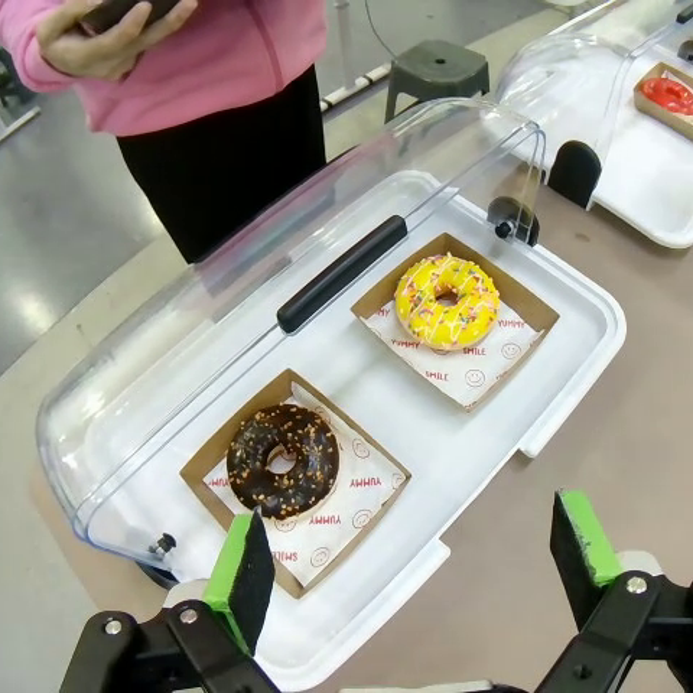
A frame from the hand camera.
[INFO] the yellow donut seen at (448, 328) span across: 9.0 cm.
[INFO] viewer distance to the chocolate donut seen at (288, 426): 40.9 cm.
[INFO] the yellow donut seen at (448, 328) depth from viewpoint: 45.0 cm.
